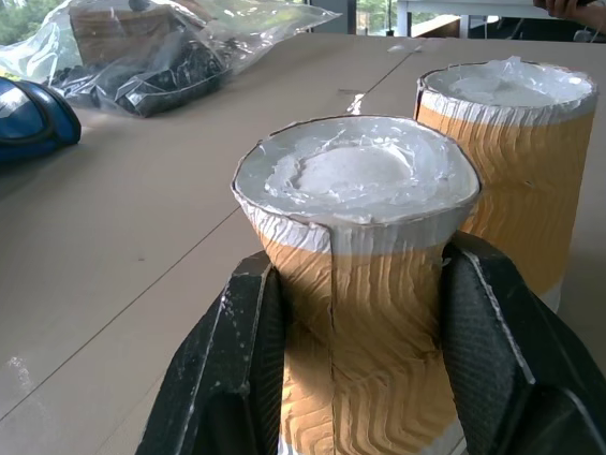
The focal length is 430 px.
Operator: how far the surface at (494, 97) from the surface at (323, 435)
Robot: 10.8 cm
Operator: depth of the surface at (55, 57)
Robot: 43.6 cm
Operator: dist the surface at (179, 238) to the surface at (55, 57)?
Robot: 33.4 cm
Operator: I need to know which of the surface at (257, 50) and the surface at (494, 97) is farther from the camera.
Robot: The surface at (257, 50)
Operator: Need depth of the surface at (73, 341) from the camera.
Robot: 16.9 cm
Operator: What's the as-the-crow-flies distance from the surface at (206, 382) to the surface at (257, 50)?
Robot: 47.8 cm
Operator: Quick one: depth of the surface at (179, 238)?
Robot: 22.5 cm
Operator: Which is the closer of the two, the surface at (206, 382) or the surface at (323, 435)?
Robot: The surface at (206, 382)
